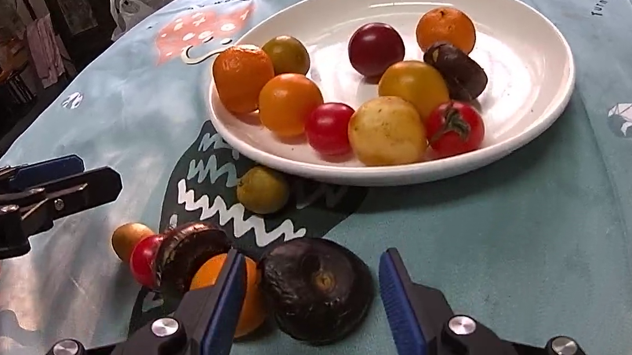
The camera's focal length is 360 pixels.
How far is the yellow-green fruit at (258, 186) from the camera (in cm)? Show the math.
True span ≈ 2.7 cm
Edge pixels: (245, 173), (281, 209)
Span in the image = sqrt((281 - 245)^2 + (209 - 173)^2) = 51 px
Depth = focal length * true span / span in the image = 360 * 2.7 / 51 = 19.1 cm
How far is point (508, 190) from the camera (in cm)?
16.0
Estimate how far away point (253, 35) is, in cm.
29.6
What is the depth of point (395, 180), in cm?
15.3
